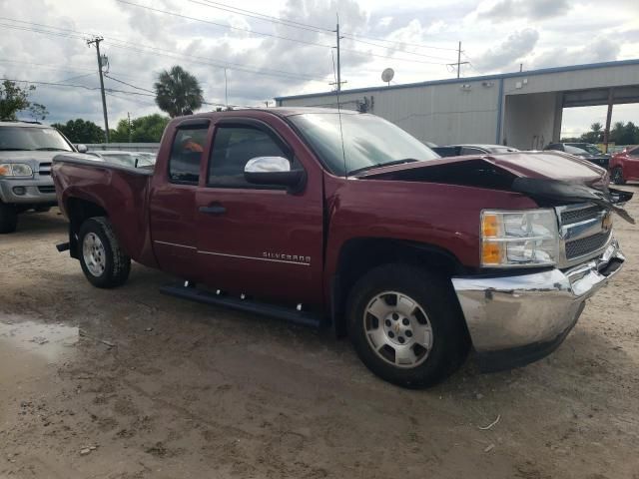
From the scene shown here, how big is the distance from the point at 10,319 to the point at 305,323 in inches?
122

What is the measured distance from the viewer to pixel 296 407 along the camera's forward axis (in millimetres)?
3141

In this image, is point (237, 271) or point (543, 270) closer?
point (543, 270)

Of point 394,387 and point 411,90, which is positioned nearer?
point 394,387

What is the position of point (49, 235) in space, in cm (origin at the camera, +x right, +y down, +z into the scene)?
(-498, -8, 931)

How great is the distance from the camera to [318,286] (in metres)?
3.57

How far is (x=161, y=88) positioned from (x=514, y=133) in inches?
1250

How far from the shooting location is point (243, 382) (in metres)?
3.47

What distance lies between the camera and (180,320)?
4.68 metres

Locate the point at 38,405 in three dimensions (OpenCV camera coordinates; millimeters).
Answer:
(-1789, 1058, 3213)

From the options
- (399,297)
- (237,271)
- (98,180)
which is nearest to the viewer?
(399,297)

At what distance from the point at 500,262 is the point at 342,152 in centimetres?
143

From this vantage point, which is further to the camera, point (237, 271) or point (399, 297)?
point (237, 271)

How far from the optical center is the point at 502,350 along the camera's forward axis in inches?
114

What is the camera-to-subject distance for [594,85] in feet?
73.2

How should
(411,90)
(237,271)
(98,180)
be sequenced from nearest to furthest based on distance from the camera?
(237,271)
(98,180)
(411,90)

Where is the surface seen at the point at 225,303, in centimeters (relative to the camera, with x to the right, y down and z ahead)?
(-78, 53, 416)

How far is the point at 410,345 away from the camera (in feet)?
10.5

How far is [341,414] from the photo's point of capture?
304cm

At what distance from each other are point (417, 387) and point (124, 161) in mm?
10572

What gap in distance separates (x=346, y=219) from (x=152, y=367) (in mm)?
1827

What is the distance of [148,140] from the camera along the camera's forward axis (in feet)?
214

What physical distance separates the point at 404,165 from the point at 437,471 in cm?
183
